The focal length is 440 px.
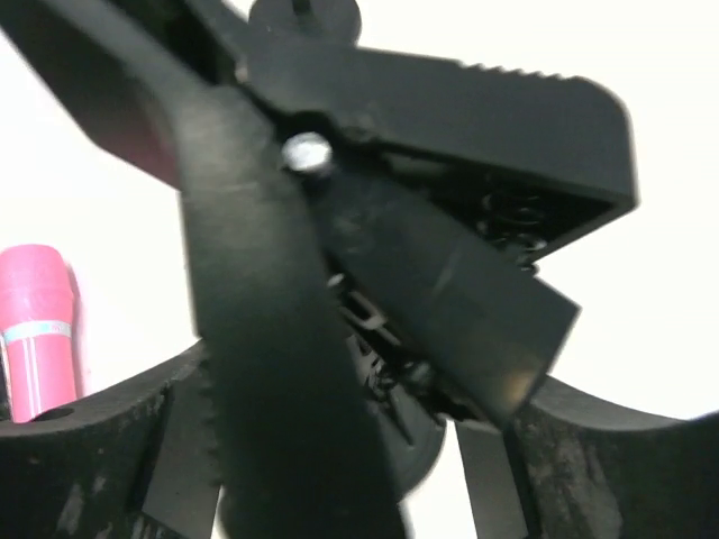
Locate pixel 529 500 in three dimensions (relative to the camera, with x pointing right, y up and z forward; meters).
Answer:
(0.029, -0.040, 0.077)

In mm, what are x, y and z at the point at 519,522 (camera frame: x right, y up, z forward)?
(29, -47, 82)

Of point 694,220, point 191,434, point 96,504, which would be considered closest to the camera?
point 96,504

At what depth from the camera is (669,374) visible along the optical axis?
297 mm

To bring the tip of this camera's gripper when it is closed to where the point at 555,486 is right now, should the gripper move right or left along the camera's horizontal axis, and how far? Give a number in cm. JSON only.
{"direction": "right", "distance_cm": 3.5}

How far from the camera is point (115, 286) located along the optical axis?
0.329 m

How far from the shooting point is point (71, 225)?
350 mm

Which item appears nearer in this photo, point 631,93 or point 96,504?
point 96,504

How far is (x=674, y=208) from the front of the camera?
344mm

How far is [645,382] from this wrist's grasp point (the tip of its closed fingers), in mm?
252

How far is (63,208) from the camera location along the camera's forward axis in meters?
0.356

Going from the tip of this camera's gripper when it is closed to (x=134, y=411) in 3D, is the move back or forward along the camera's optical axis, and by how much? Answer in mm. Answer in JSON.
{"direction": "back", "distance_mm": 71}

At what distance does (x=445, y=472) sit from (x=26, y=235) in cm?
36.3

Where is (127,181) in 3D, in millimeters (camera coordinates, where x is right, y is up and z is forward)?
(-195, 75, 363)

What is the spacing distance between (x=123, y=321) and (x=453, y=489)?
0.256 metres

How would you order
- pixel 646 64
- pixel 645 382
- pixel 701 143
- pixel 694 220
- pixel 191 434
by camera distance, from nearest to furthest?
pixel 191 434, pixel 645 382, pixel 694 220, pixel 701 143, pixel 646 64

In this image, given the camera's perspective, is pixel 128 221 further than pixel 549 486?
Yes

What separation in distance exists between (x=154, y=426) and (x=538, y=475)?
0.230ft

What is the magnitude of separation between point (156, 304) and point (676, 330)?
14.74 inches

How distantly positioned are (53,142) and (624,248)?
48.1 cm

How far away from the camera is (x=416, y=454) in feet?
0.900

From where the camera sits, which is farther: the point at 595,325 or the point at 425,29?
the point at 425,29

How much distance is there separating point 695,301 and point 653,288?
30mm

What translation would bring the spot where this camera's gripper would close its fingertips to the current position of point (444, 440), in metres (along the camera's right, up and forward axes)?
(0.059, -0.089, 0.133)

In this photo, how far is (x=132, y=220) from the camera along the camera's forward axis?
0.350 meters

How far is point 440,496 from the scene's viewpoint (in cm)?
27.3

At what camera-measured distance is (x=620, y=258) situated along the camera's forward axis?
12.96 inches
